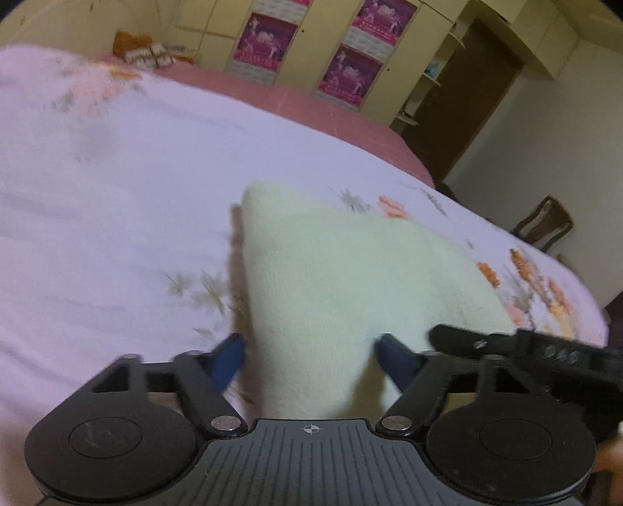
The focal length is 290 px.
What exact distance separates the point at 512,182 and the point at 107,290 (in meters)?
3.246

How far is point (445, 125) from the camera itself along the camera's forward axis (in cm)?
270.8

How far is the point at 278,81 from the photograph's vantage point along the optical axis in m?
2.001

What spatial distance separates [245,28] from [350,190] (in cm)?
229.6

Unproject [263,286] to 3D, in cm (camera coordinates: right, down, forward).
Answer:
(-2.5, 0.9, 14.5)

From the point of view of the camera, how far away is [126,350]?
0.366ft

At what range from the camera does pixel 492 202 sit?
2.616 meters

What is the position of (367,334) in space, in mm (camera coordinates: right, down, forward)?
(28, 33, 141)

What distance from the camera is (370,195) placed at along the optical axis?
1.039 ft

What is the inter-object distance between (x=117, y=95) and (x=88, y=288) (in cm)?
25.4

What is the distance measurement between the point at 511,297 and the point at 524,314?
1.31 inches

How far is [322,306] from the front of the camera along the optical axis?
0.469ft

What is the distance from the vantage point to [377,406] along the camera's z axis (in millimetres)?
128

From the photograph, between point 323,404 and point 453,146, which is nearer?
point 323,404

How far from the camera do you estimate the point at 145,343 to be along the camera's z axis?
119mm

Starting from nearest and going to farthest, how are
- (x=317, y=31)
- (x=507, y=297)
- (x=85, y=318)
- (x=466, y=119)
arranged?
(x=85, y=318) → (x=507, y=297) → (x=317, y=31) → (x=466, y=119)

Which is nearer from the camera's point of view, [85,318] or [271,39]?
[85,318]

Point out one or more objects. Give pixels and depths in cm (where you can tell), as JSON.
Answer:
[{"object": "pink blanket", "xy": [331, 105]}, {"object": "flowered bedsheet", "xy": [117, 175], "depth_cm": 17.2}, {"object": "pale cream knitted garment", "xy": [331, 280], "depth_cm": 15.8}, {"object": "wooden chair", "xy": [545, 224], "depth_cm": 185.5}]
